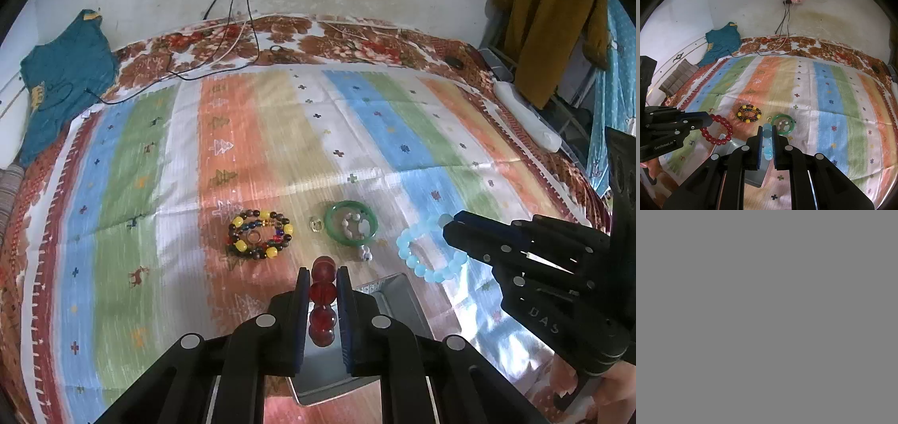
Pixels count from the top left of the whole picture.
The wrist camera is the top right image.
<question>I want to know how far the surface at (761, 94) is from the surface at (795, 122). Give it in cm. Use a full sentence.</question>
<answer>A string stretched from the surface at (761, 94) to the surface at (795, 122) would measure 17.2 cm.</answer>
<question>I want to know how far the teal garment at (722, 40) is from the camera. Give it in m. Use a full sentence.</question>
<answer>In this image, the depth of the teal garment at (722, 40) is roughly 0.770 m.</answer>
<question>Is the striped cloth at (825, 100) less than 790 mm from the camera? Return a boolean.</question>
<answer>True</answer>
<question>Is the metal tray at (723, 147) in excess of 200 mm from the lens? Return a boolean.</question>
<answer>True</answer>
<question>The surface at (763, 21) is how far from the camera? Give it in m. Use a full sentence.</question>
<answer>The surface at (763, 21) sits 0.715 m from the camera.</answer>
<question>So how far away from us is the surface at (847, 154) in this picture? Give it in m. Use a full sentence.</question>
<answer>From the lens, the surface at (847, 154) is about 0.203 m away.</answer>
